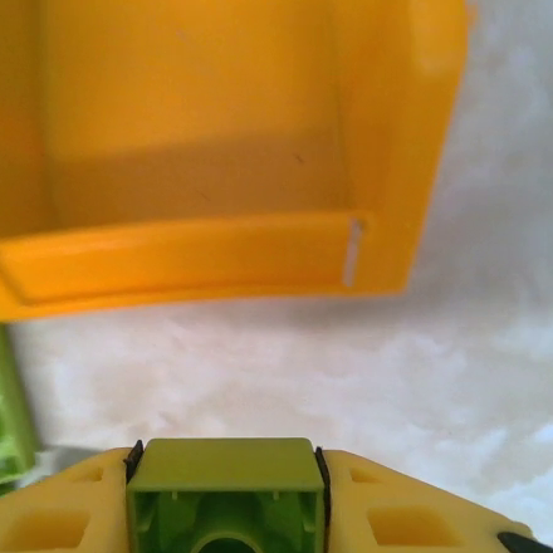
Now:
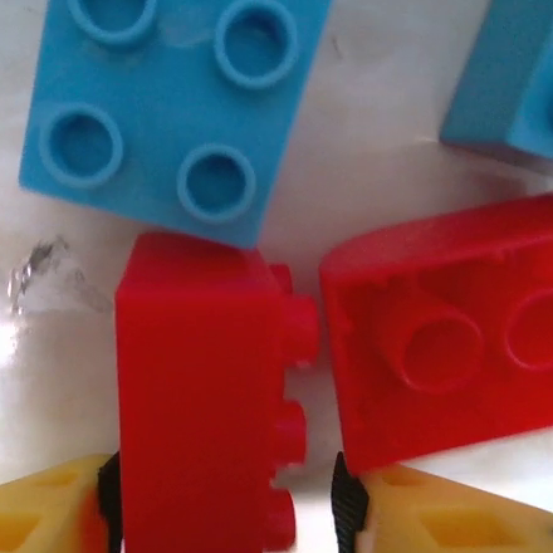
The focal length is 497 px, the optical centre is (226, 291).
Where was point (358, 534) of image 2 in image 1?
on the gripper
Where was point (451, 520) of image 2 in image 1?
on the gripper
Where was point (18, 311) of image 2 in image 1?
out of view
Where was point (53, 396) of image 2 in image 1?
out of view
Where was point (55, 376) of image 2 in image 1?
out of view
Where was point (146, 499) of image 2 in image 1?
out of view
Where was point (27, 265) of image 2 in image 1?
out of view
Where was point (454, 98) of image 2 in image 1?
out of view
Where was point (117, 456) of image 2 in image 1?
on the gripper
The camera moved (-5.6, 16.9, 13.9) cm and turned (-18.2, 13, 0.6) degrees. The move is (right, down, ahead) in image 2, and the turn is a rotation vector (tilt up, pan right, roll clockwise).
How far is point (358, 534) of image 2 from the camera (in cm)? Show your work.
In image 1: it moves with the camera, so can't triangulate
Depth ≈ 7.8 cm
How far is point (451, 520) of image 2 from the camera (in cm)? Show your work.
In image 1: it moves with the camera, so can't triangulate
Depth ≈ 7.0 cm
